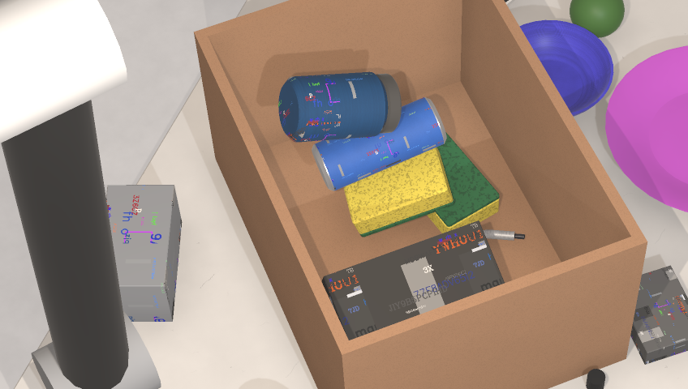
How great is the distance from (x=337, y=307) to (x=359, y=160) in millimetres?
170

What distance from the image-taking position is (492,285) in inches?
70.79

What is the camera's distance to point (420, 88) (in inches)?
79.38

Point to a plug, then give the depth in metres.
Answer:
(502, 235), 1.906 metres

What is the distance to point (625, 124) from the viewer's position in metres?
1.977

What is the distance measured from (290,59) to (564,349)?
1.367 ft

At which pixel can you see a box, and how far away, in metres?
(145, 248), 1.843 metres

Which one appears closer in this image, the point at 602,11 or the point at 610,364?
the point at 610,364

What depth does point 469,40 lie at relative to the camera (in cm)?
194.4

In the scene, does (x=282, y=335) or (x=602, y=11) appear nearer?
(x=282, y=335)

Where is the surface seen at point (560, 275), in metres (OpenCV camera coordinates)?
(0.195, 0.073, 1.635)

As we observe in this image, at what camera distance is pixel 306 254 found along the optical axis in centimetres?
165.6

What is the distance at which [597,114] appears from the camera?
6.575 feet

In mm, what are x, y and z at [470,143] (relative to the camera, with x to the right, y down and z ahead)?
(138, -56, 1986)

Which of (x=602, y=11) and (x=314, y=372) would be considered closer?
(x=314, y=372)

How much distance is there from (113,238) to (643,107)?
1.973 ft

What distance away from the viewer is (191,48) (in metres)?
2.956

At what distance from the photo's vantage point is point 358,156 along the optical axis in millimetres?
1860

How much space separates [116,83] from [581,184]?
0.738m
